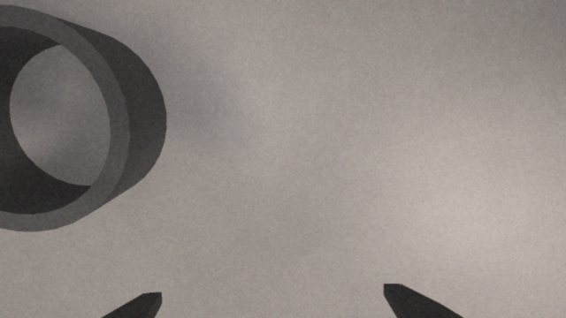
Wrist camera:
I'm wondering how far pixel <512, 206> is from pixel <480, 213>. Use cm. 1.8 cm
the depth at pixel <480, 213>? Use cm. 20.2 cm
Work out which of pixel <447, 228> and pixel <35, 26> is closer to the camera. pixel <35, 26>
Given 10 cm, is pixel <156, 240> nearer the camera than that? no
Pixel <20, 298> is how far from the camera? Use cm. 20.9 cm
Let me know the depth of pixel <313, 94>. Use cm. 18.9 cm
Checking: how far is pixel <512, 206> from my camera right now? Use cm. 20.1 cm
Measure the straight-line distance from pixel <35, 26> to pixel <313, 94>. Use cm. 12.4 cm
